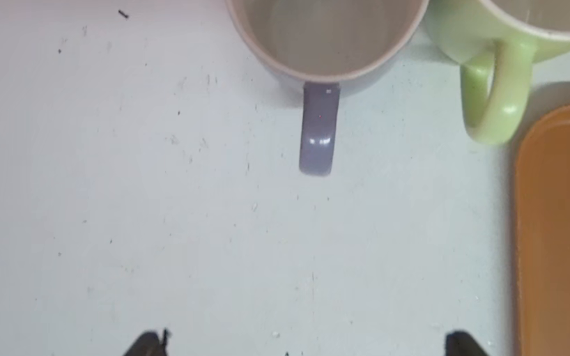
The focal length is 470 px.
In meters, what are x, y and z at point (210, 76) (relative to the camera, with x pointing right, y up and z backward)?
(-0.043, 0.057, -0.273)

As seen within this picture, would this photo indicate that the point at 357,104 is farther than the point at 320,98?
Yes

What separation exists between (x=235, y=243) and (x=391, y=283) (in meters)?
0.09

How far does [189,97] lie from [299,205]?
0.09 meters

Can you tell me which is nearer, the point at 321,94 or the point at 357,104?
the point at 321,94

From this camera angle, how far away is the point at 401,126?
26.2 centimetres

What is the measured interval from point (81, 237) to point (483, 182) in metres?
0.23

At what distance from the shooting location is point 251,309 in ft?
0.90

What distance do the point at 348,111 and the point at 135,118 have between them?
0.12 meters

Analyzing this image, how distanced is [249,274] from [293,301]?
0.091 feet

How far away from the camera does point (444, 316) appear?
26.2 cm

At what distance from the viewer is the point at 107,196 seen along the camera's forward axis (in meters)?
0.28

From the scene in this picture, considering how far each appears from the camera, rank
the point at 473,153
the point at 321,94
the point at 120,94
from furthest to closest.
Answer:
the point at 120,94 > the point at 473,153 > the point at 321,94

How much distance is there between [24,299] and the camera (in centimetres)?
28.6

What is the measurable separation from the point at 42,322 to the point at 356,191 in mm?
191

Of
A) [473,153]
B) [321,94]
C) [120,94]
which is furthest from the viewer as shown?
[120,94]

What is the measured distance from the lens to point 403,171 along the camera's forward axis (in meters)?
0.26

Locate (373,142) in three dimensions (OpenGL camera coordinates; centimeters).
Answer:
(5.1, 2.0, -26.4)

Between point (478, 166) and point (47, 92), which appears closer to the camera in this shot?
point (478, 166)

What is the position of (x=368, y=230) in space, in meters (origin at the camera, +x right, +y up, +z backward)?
(0.047, -0.025, -0.265)

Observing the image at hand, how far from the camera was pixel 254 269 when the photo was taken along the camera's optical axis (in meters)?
0.27

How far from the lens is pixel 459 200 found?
0.852ft

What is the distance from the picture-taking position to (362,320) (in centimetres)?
26.7
